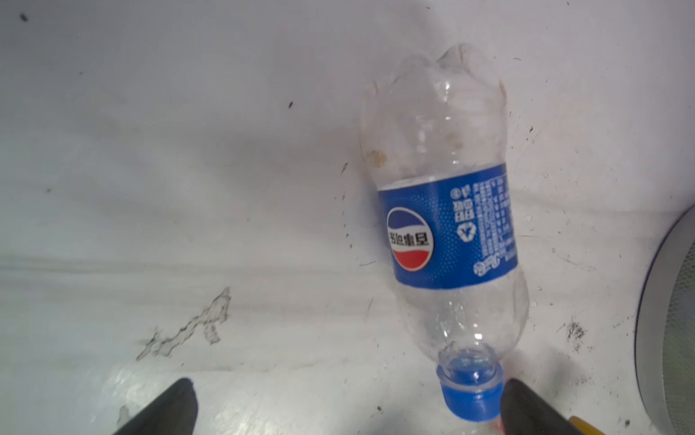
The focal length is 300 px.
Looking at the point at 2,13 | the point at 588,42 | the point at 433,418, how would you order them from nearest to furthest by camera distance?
the point at 2,13, the point at 433,418, the point at 588,42

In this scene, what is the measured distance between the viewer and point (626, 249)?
0.226 metres

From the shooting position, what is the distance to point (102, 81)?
130 mm

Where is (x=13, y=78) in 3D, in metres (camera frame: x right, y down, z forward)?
(-0.131, -0.051, 0.122)

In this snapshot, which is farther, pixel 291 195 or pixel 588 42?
pixel 588 42

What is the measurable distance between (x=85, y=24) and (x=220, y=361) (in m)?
0.149

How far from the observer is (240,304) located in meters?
0.149

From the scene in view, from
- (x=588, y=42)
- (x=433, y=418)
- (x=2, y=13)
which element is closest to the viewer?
(x=2, y=13)

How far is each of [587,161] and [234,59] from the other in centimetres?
23.2

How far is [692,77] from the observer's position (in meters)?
0.237

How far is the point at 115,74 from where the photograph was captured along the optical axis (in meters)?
0.131

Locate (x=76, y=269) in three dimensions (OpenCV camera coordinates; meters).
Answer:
(-0.115, 0.021, 0.130)

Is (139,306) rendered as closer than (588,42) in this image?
Yes

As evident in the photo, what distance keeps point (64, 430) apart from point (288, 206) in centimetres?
13.3

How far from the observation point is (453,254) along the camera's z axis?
124 millimetres

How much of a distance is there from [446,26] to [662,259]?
0.236 metres

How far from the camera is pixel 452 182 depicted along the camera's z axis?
12.1 centimetres

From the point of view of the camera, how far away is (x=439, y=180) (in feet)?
0.400

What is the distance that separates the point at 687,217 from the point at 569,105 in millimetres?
145

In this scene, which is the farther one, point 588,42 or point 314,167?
point 588,42

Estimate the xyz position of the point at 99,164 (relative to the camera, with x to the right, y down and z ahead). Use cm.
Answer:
(-10.5, -2.1, 13.1)

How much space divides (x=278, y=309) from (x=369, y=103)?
0.111m

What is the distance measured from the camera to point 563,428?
71mm
